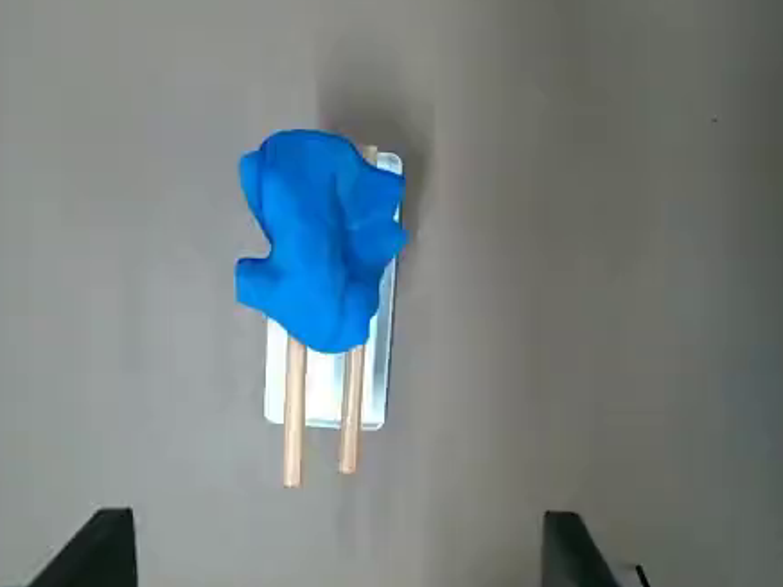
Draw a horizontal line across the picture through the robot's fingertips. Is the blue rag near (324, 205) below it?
No

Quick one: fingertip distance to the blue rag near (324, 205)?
Around 29.2 centimeters

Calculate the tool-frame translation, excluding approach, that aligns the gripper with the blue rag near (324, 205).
Left: 3.1 centimeters, then up: 7.2 centimeters

